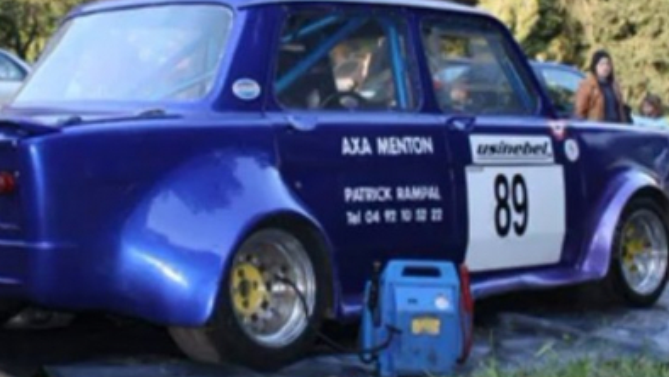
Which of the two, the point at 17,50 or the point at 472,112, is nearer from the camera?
the point at 472,112

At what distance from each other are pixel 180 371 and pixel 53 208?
2.93 ft

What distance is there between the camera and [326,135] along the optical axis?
245 inches

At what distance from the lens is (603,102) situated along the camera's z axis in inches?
522

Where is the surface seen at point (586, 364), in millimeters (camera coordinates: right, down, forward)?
(1022, 712, 5833)

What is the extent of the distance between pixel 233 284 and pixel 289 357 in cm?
41

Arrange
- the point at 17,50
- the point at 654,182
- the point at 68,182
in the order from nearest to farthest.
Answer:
the point at 68,182 < the point at 654,182 < the point at 17,50

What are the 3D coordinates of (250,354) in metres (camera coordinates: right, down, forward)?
(-0.34, 0.67, 5.73)

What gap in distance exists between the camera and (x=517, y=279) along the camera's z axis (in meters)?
7.12

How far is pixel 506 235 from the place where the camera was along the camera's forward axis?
23.2ft

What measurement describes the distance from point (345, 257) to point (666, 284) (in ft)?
8.61

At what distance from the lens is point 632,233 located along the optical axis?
791cm

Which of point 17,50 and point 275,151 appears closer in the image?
point 275,151

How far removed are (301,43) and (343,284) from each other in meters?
1.11

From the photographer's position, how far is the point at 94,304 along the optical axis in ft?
18.0

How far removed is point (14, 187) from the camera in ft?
17.4

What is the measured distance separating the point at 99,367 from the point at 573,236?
288 centimetres

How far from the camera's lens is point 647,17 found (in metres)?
38.6

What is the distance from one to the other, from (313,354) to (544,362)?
1.00 metres

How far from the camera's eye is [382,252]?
253 inches

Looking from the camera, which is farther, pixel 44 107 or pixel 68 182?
pixel 44 107

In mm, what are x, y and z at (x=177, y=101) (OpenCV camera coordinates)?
(-674, -375, 6023)

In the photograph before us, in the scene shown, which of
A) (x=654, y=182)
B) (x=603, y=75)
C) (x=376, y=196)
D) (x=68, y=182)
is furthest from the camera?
(x=603, y=75)
